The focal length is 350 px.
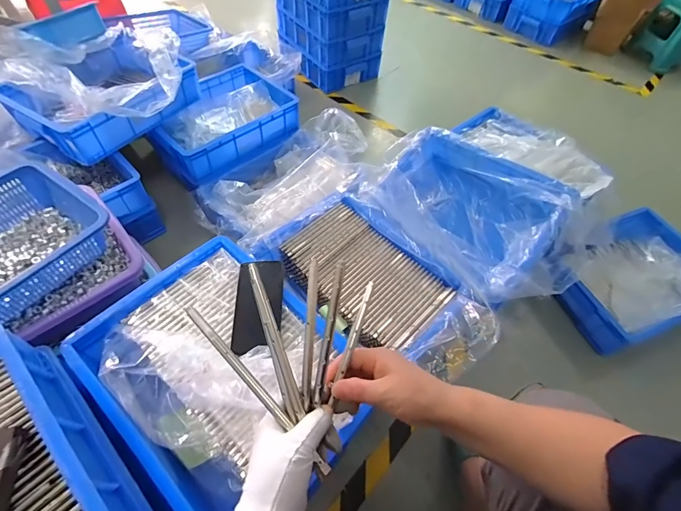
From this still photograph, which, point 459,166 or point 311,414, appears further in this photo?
point 459,166

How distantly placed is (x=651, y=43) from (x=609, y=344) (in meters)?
1.83

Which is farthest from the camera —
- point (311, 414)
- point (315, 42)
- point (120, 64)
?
point (315, 42)

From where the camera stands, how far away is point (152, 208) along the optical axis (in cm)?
98.2

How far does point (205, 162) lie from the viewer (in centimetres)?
101.6

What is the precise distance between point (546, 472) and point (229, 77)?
1.33 m

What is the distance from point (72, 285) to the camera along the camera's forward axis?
0.63m

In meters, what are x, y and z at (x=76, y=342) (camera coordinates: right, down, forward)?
(-0.402, 0.133, 0.537)

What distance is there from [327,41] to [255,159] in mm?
631

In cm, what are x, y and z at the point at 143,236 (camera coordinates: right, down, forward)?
(-54.8, -5.4, 98.4)

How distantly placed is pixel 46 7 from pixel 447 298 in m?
1.85

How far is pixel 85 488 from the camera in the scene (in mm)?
349

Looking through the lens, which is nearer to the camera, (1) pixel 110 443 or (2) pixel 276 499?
(2) pixel 276 499

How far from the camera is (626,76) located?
1860 millimetres

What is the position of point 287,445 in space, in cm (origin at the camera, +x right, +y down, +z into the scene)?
(-4.5, 16.0, 29.8)

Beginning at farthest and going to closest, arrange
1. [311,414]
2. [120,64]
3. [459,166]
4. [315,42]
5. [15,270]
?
[315,42]
[120,64]
[459,166]
[15,270]
[311,414]

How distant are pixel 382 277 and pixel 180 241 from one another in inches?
24.12

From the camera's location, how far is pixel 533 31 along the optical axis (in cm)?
194.0

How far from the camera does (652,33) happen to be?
178.3 cm

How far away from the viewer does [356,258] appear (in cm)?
81.2

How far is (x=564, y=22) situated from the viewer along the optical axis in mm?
1834

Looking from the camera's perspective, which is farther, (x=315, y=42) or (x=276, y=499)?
(x=315, y=42)

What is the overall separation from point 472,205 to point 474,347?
451 mm
